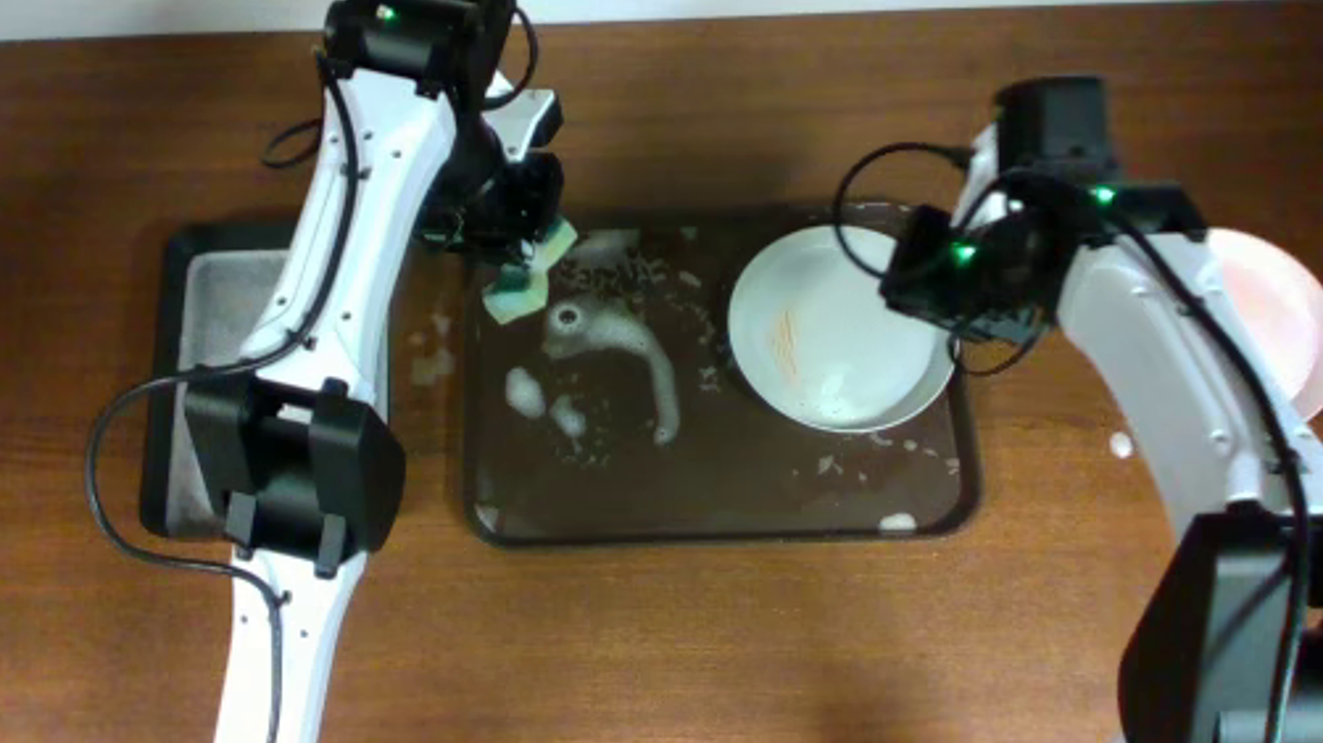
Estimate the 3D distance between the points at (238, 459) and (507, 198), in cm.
27.3
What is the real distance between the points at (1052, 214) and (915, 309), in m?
0.176
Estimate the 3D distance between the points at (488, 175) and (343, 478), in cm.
25.2
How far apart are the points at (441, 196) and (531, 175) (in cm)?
6.9
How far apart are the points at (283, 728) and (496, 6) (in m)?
0.451
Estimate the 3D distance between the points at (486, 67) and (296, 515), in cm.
27.5
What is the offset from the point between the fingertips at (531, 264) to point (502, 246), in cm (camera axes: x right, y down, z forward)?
-1.6, -0.4, -8.3
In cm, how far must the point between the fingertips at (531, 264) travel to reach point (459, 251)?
8.6
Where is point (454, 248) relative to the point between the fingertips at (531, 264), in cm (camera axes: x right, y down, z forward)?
-4.9, -0.3, -7.5
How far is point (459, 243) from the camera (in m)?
0.818
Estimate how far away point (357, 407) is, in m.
0.585
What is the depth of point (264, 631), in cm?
65.3
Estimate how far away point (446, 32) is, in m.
0.646
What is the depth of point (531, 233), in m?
0.790
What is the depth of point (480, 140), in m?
0.749
